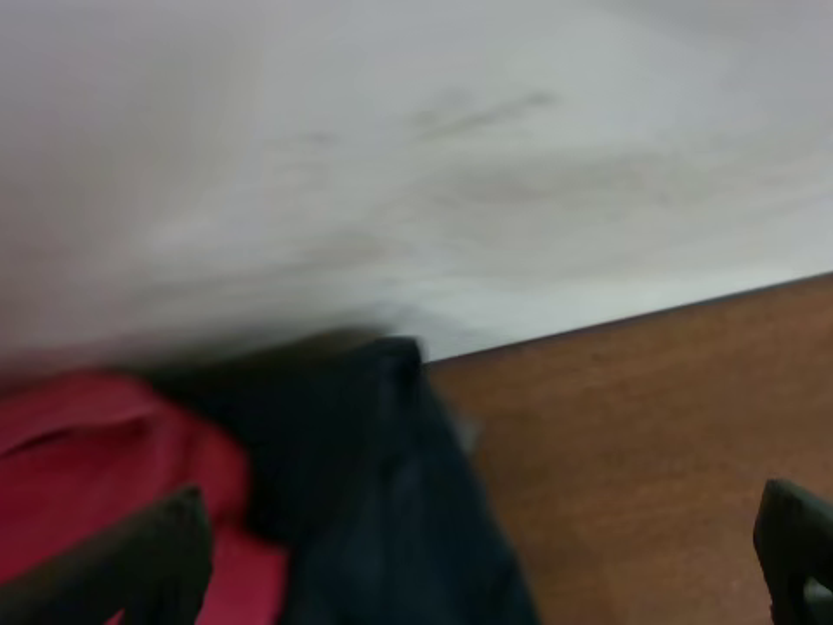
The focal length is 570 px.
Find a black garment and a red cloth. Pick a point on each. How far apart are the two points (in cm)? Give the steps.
Black garment: pixel (368, 497), depth ≈ 19.0 cm
Red cloth: pixel (56, 459), depth ≈ 17.3 cm
Difference across the image ≈ 9.5 cm
Depth difference = 19.0 − 17.3 = 1.7 cm
Straight-line distance = √(difference across the image² + depth difference²) = √(9.5² + 1.7²) = 9.7 cm
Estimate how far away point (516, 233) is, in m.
0.203
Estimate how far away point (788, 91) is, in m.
0.164
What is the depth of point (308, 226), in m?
0.172
